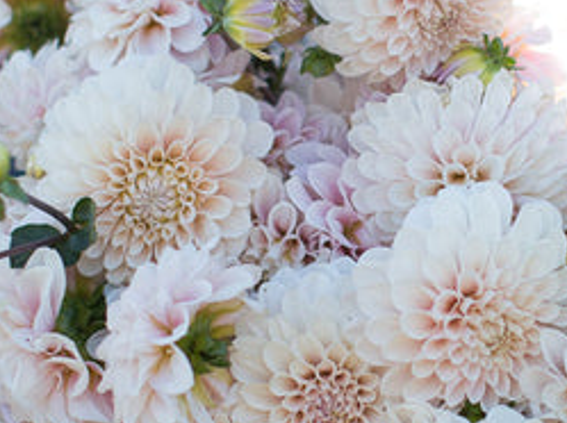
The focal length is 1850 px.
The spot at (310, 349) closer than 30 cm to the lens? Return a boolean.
false
